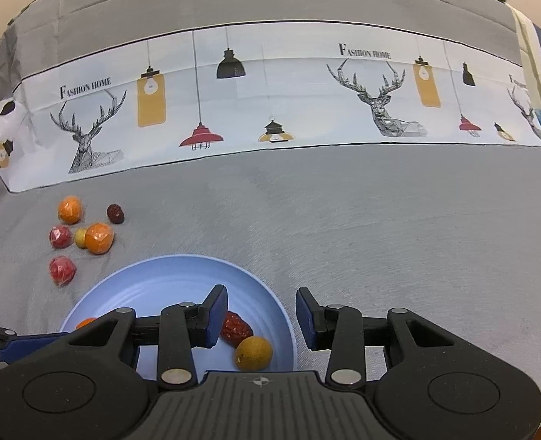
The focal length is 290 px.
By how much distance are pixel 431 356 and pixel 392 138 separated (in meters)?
0.528

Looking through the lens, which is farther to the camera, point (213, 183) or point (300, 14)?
point (300, 14)

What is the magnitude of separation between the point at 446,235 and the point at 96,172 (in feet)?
1.846

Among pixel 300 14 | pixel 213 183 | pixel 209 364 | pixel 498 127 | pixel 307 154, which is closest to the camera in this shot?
pixel 209 364

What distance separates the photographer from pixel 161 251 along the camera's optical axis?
304 mm

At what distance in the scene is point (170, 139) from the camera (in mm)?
512

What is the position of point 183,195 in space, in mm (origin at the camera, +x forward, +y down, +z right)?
(385, -34, -120)

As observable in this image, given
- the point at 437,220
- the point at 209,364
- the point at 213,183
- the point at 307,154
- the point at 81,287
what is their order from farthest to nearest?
the point at 307,154, the point at 213,183, the point at 437,220, the point at 81,287, the point at 209,364

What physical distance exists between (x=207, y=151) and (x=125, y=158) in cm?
16.2

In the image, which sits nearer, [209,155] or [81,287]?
[81,287]

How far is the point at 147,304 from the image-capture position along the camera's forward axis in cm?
24.0

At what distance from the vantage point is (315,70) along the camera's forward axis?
0.534 meters

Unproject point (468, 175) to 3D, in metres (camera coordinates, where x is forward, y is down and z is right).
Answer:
(0.405, -0.077, 0.341)

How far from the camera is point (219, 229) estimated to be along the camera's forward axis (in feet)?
1.066

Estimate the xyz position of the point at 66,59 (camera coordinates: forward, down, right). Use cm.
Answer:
(44.5, -36.0, -44.9)

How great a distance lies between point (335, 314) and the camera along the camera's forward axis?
9.8 centimetres

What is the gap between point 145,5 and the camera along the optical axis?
17.41 inches

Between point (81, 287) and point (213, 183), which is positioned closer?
point (81, 287)

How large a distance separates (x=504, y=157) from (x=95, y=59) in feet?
3.003

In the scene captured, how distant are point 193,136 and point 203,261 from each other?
334 millimetres

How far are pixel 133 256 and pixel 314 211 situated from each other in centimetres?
21.8

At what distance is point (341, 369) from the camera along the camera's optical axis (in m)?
0.061

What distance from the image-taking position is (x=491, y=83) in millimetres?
574
